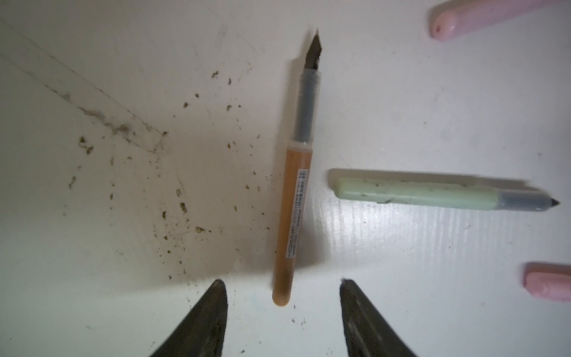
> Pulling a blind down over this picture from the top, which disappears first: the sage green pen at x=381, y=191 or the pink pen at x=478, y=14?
The pink pen.
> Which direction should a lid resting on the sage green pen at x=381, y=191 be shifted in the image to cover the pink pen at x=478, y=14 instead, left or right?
Right.
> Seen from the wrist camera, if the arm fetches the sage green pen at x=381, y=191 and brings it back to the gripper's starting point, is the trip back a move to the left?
Yes.
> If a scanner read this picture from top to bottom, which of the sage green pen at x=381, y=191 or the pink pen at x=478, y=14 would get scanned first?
The pink pen.
